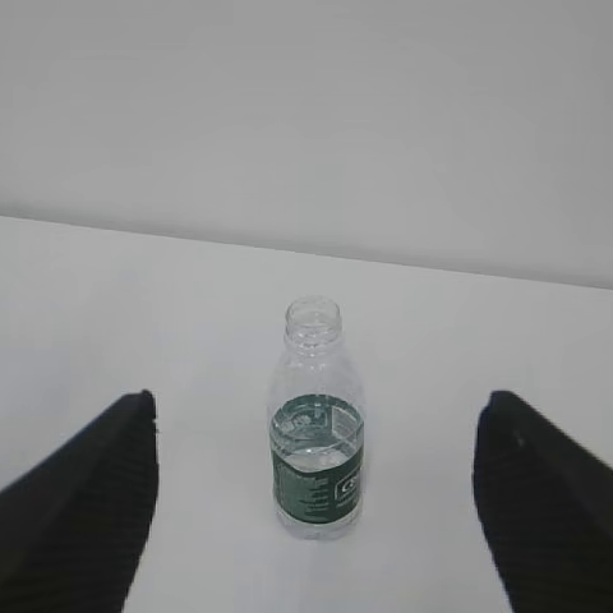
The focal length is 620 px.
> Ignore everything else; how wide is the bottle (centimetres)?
5.5
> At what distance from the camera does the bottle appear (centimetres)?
34.7
